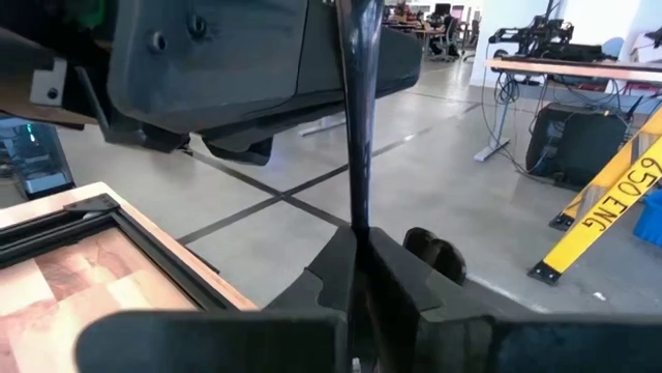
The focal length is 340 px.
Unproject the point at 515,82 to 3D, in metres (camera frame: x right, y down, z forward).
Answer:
(1.457, -0.795, 2.615)

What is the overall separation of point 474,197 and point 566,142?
737mm

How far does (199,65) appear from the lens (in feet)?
0.300

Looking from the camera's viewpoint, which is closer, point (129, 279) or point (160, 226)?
point (129, 279)

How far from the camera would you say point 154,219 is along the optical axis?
1848 mm

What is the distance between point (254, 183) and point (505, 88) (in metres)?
2.081

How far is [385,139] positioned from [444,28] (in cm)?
300.3

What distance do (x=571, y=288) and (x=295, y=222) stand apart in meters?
1.304

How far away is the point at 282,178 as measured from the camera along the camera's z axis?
7.704 ft

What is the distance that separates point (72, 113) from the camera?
0.100 m

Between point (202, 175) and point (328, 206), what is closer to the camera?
point (328, 206)

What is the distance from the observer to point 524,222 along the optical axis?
6.091 feet

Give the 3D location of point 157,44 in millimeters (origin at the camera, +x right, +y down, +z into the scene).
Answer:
(-42, -34, 82)

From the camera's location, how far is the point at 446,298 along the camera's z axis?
0.063 m

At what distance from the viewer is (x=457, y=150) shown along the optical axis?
9.340 feet

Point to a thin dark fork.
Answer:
[358,135]

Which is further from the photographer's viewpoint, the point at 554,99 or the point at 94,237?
the point at 554,99

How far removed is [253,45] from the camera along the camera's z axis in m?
0.095
